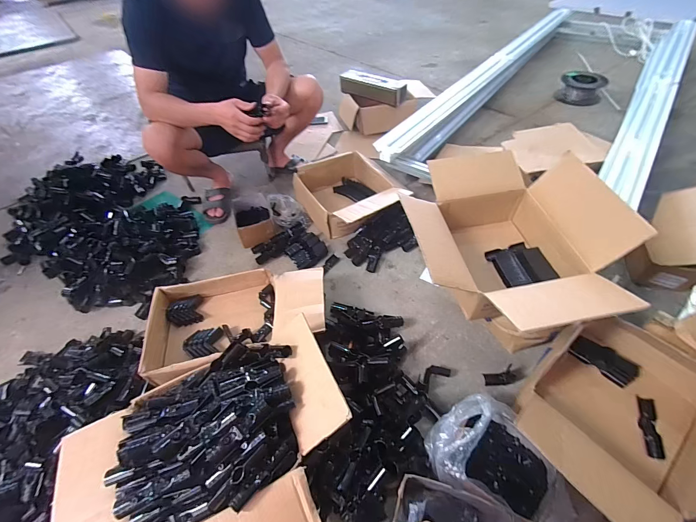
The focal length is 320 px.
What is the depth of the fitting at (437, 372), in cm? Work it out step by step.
Endpoints: (424, 390), (452, 370)
Physical size ≈ 9.1 cm
Size in the image = √((452 − 424)² + (390 − 370)²) = 34 px
Distance from the camera = focal length × physical size ÷ size in the image = 320 × 9.1 ÷ 34 = 85.6 cm
